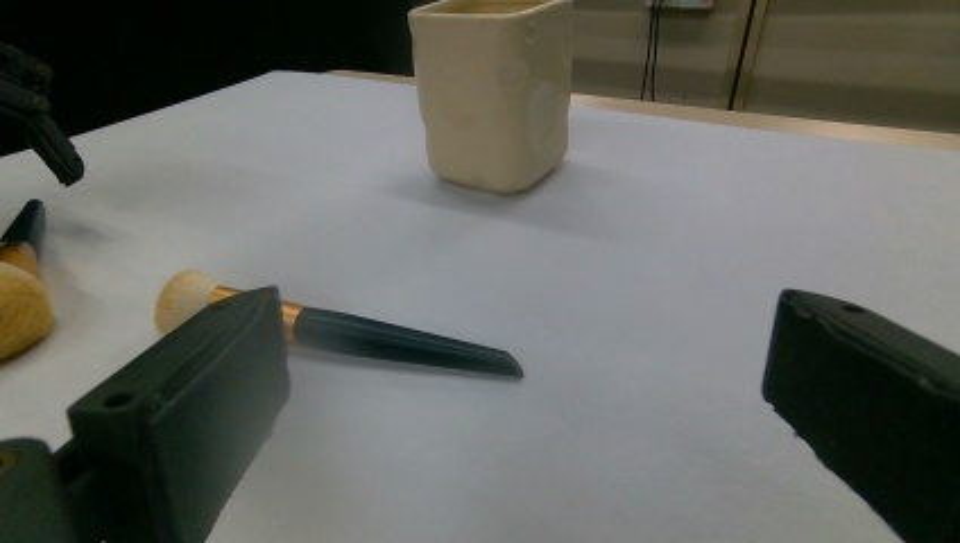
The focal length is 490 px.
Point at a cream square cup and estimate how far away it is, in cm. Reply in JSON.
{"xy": [492, 44], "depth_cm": 26.3}
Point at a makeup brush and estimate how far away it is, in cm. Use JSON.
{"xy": [329, 331], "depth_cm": 20.9}
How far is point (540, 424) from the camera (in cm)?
17.8
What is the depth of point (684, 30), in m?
1.325
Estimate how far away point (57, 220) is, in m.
0.345
